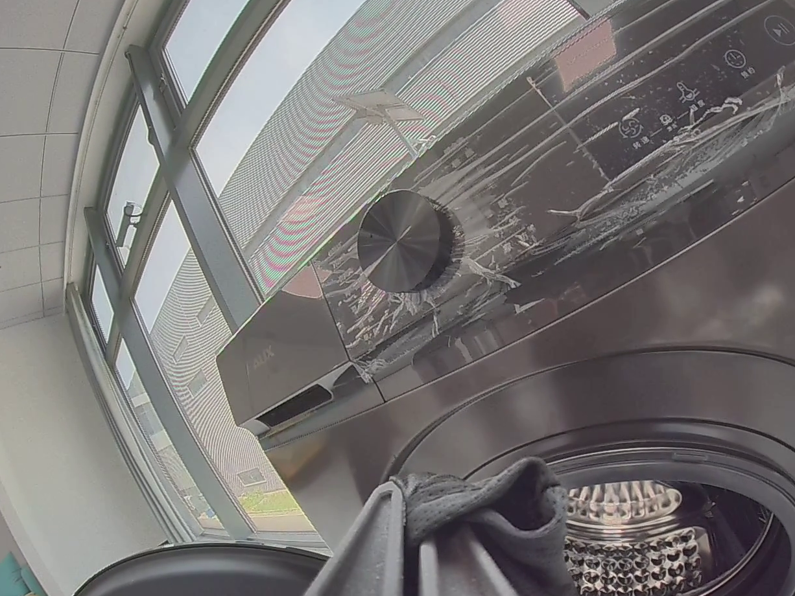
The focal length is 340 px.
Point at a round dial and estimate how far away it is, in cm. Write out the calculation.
Pixel: (407, 236)
Endpoints: (406, 190), (406, 292)
Size in the image = 292 - 190 = 102 px
Actual size ≈ 5.8 cm
Depth = focal length × actual size / size in the image = 340 × 5.8 / 102 = 19.3 cm
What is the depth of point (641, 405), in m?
0.163
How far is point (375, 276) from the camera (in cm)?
20.1
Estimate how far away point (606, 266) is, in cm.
14.9
